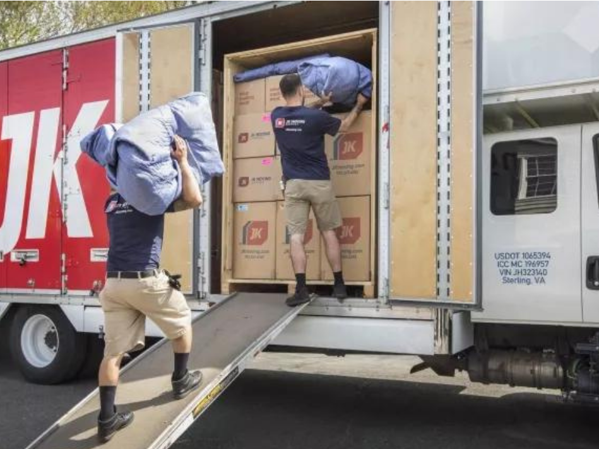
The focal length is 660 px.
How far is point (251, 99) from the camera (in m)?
5.910
